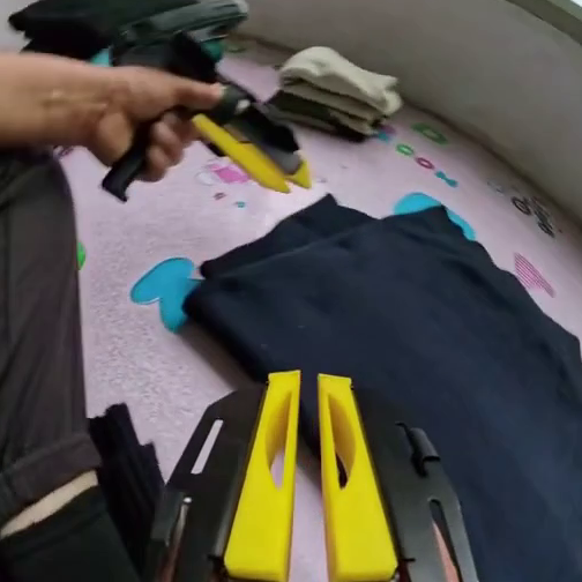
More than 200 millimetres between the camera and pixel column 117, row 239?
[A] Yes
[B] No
A

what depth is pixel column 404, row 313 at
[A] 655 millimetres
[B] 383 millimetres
B

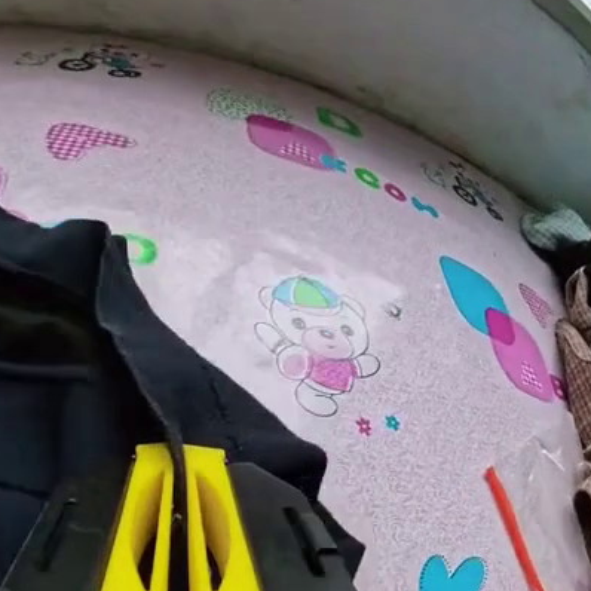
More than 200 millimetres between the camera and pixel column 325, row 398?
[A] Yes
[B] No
A

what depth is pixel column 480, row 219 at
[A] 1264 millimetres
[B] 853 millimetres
B

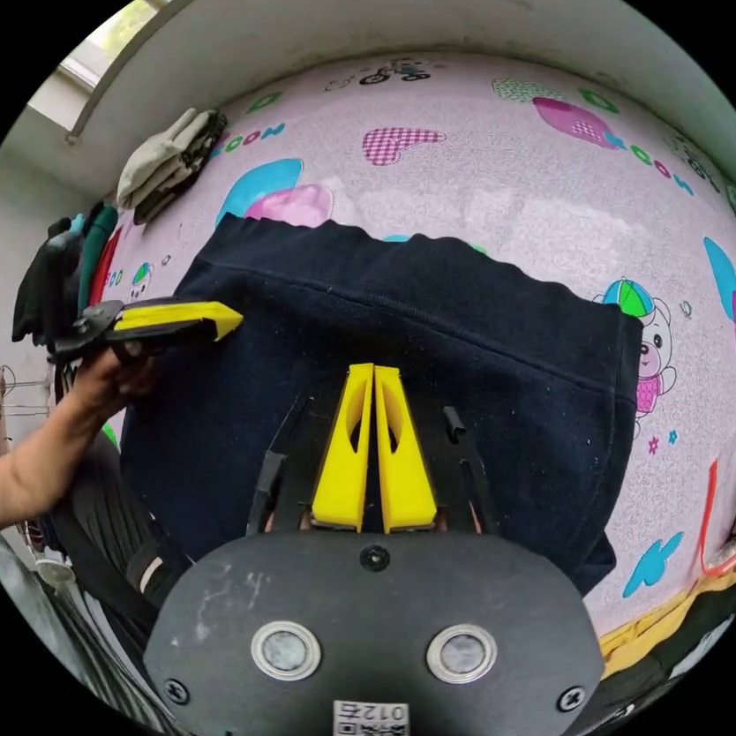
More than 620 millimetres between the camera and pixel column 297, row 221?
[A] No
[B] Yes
A

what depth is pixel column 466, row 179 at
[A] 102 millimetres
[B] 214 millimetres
B

